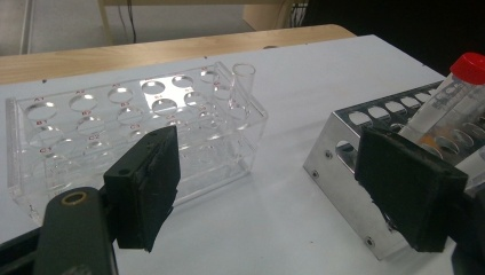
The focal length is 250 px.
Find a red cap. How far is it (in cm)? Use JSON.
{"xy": [467, 68], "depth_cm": 15.5}
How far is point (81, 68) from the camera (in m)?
0.339
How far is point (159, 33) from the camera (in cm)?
185.1
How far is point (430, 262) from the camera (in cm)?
20.2
